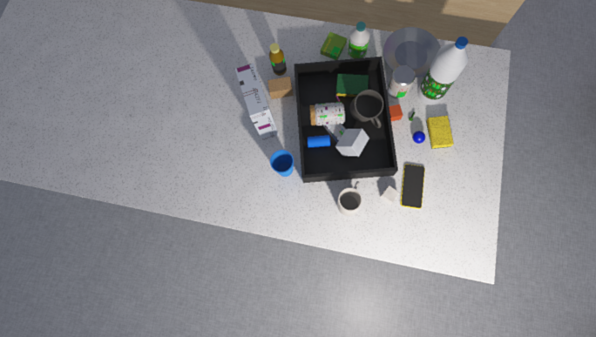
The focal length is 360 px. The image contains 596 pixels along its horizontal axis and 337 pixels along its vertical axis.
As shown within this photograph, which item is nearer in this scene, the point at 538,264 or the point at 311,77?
the point at 311,77

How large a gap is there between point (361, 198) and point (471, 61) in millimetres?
674

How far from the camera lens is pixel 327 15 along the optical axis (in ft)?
5.114

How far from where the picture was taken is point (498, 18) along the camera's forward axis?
134.3cm

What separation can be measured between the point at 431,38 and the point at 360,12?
0.370 meters

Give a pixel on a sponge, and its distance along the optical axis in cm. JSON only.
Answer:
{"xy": [439, 131], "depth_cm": 116.5}

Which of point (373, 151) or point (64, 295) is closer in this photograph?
point (373, 151)

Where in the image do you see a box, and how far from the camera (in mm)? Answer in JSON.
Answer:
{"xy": [280, 87], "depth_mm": 1224}

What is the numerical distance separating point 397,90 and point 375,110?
9.7 cm

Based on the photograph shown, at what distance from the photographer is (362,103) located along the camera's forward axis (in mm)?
1197

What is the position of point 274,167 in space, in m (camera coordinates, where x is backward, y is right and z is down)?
(-1.138, -0.074, -0.003)

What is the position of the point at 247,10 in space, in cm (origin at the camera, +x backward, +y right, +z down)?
(-137.4, -19.4, -60.4)

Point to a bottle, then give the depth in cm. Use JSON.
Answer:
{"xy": [277, 60], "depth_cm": 119.8}

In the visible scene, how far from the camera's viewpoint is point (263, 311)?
1775 mm

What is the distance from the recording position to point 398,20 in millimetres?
1484

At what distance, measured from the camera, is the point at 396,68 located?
114.7 cm

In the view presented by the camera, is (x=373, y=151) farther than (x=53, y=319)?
No

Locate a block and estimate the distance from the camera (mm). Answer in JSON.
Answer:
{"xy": [389, 195], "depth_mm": 1118}

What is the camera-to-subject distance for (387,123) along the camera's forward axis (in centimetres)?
116.0

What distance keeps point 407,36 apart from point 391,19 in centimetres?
25.2

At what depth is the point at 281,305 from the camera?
5.823 feet
